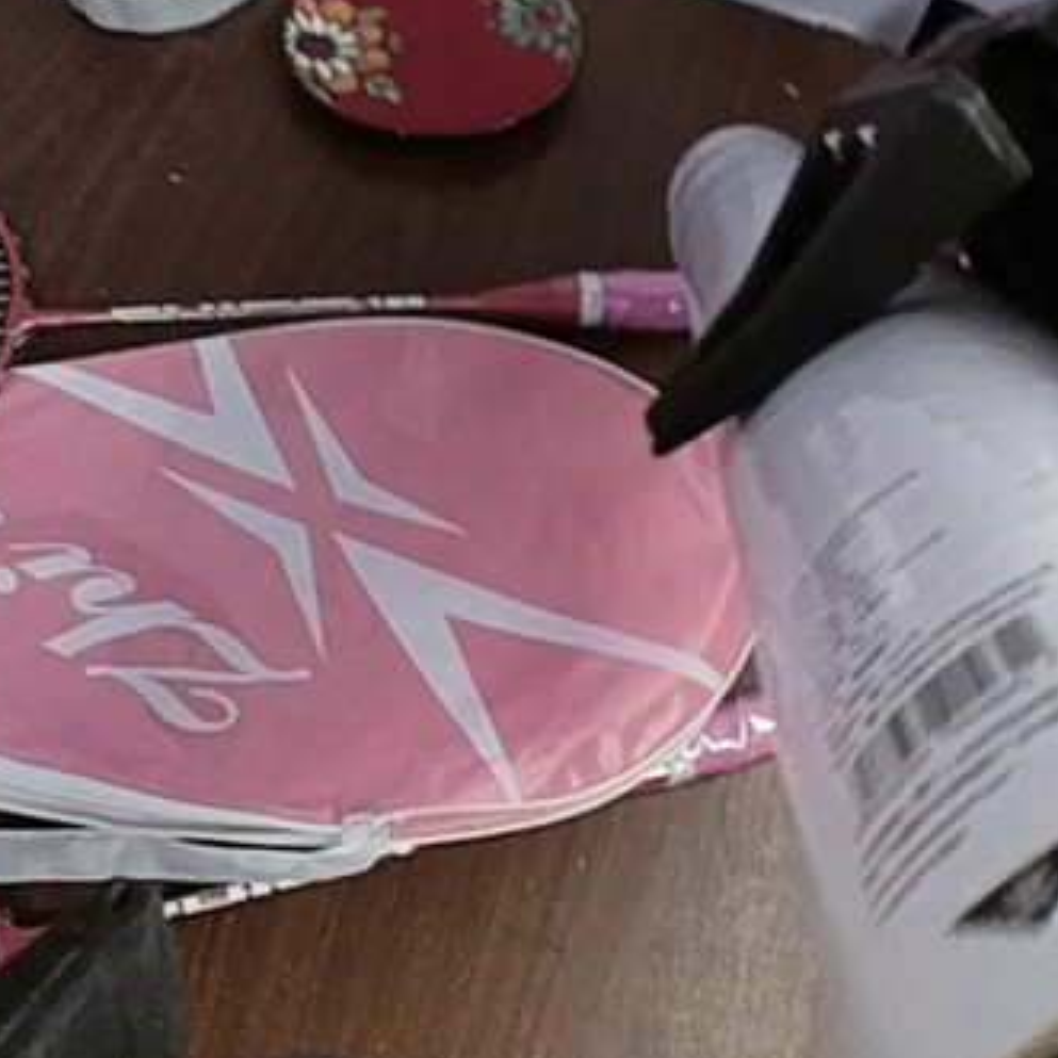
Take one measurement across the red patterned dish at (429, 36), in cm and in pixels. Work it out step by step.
Real size ≈ 15.9 cm
Opposite edges: (282, 39), (583, 39)
Apparent size = 583 − 282 = 301 px
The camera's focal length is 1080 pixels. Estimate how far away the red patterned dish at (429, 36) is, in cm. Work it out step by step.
Distance from the camera = focal length × real size ÷ apparent size = 1080 × 15.9 ÷ 301 = 57.0 cm
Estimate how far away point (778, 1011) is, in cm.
34.1
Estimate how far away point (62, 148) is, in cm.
49.2
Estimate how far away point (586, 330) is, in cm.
46.5
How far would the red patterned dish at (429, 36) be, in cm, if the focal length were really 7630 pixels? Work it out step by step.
Distance from the camera = focal length × real size ÷ apparent size = 7630 × 15.9 ÷ 301 = 403.0 cm
